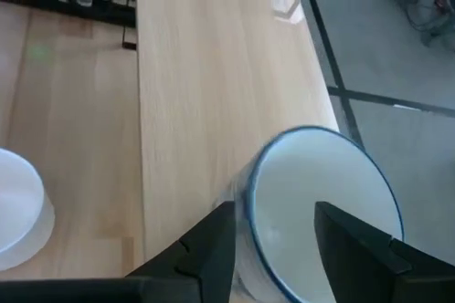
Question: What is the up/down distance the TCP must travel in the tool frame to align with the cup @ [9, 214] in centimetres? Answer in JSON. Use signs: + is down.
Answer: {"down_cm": 9.0}

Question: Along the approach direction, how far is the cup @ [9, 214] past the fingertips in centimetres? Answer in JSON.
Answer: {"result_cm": 14.9}

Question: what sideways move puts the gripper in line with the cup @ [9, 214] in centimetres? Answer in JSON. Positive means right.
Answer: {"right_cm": -24.5}

